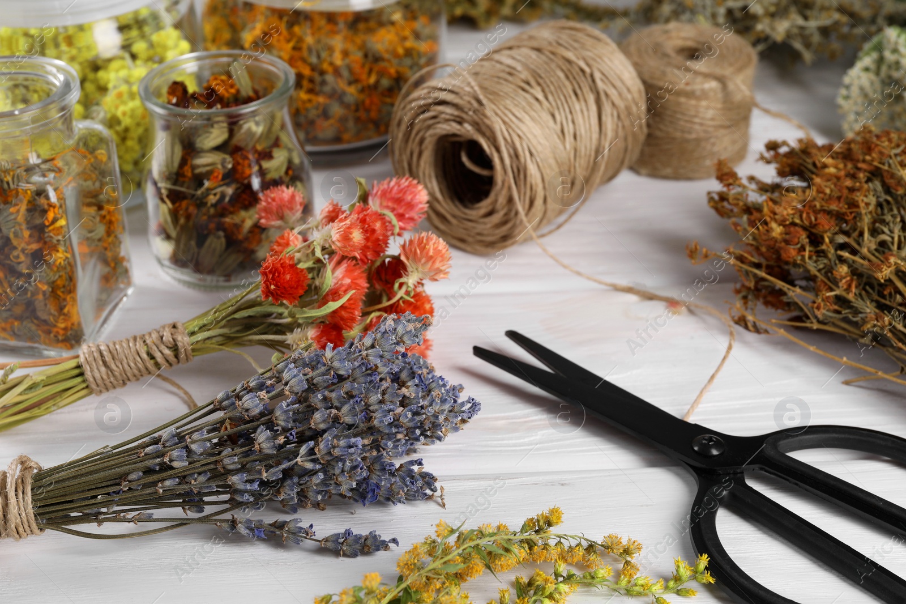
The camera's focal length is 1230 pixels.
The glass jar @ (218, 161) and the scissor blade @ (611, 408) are 18 cm apart.
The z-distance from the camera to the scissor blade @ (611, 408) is 42 cm.
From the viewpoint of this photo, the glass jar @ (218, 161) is 47 cm away.
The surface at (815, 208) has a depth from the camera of 46 cm.
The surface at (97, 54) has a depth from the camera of 51 cm.
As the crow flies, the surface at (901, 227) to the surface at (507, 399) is 16 cm.
